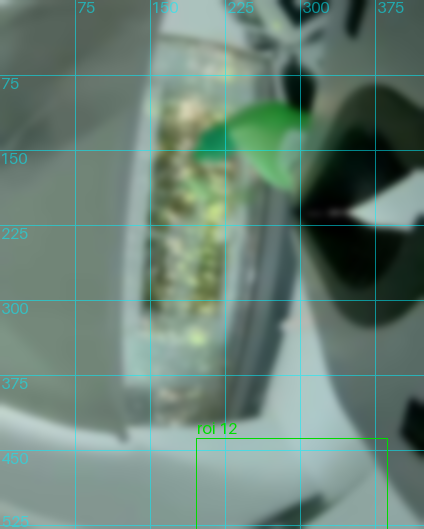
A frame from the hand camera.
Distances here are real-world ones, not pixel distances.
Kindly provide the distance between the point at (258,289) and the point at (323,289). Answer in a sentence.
The distance is about 15.3 inches.

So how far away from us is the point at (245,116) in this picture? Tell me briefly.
Approximately 5.3 inches.

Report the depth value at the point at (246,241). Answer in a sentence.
The point at (246,241) sits about 20.3 inches away.

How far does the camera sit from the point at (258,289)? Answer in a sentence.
It's roughly 17.9 inches from the lens.

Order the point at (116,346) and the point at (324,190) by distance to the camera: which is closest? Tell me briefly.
The point at (324,190).

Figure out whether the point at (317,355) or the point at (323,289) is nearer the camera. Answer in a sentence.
The closer one is the point at (323,289).

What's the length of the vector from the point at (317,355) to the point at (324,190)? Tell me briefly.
approx 13.5 inches

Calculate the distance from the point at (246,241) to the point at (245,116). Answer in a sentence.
I get 15.3 inches.

